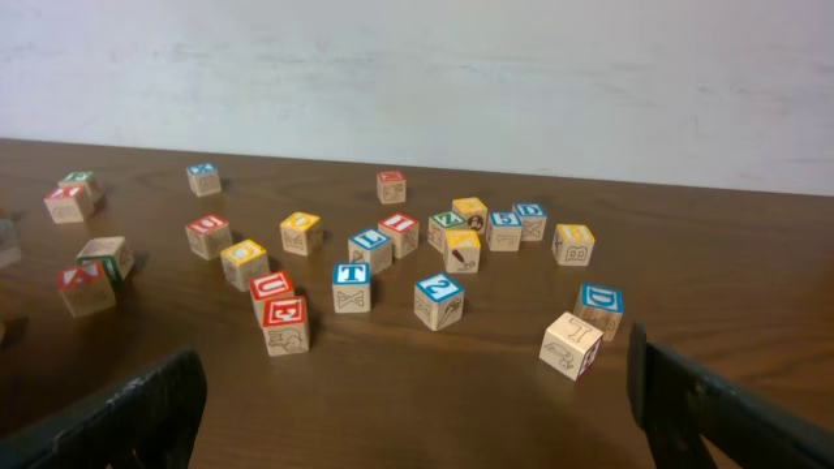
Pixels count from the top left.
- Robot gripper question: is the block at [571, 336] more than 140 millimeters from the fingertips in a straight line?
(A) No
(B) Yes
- B
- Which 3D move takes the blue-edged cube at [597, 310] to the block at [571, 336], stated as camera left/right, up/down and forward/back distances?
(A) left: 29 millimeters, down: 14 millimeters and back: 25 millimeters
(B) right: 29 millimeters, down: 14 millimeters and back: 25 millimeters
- A
